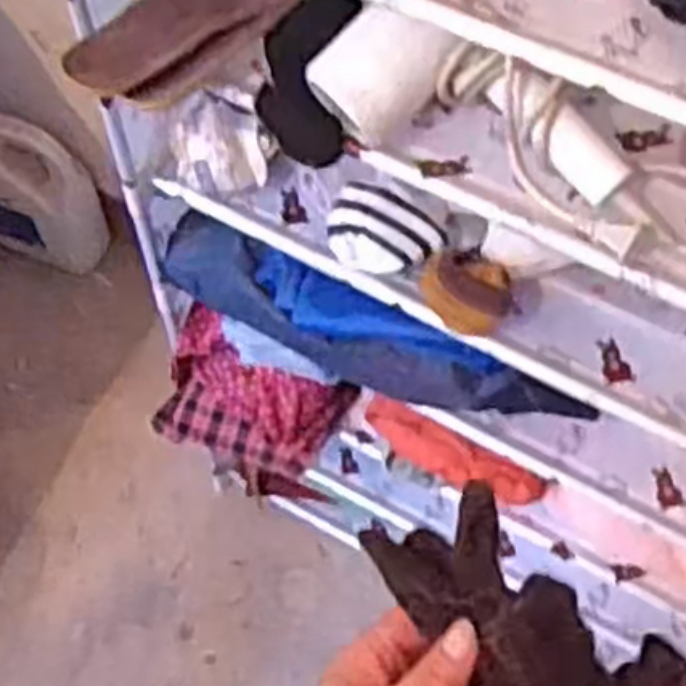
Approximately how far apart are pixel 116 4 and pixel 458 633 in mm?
537

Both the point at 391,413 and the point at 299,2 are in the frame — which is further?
the point at 391,413

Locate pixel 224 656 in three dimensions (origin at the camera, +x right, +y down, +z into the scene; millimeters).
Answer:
(-154, 405, 1467)

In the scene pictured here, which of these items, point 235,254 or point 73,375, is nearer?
point 235,254

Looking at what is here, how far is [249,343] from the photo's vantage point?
3.552 ft

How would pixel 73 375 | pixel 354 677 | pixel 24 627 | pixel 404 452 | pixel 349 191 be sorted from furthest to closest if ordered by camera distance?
pixel 73 375 → pixel 24 627 → pixel 404 452 → pixel 349 191 → pixel 354 677

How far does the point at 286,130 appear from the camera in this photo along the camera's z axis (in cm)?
75.1

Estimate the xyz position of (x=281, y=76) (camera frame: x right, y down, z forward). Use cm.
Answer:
(-4.3, -18.8, 78.4)

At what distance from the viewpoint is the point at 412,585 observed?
504 mm

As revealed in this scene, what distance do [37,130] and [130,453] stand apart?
464mm

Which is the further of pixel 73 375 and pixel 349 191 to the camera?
pixel 73 375

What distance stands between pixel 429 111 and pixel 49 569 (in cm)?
96.2

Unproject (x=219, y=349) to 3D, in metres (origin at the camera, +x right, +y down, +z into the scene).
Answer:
(-0.128, 0.007, 1.156)

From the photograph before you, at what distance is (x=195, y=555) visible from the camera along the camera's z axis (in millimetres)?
1508

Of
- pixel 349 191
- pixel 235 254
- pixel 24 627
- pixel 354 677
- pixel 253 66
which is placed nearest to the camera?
pixel 354 677

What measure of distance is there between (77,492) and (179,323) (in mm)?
451

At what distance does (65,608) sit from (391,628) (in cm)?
104.4

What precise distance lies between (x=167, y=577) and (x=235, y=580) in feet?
0.309

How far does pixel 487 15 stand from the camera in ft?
1.999

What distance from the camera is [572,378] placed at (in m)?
0.864

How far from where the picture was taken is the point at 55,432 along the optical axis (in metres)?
1.744

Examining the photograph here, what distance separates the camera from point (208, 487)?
1.534 metres

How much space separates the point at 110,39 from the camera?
78.1 centimetres
